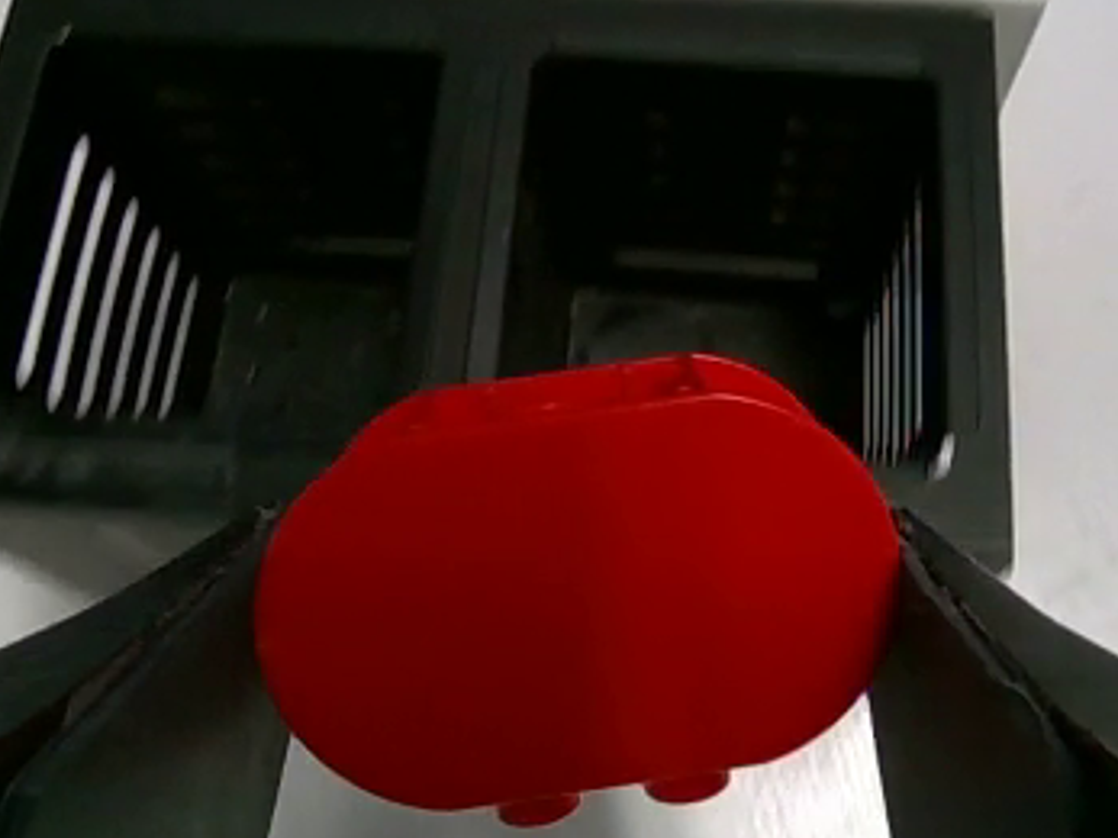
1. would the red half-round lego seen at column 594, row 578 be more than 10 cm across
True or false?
false
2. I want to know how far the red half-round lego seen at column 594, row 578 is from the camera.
12.2 cm
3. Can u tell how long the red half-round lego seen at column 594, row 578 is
6.3 cm
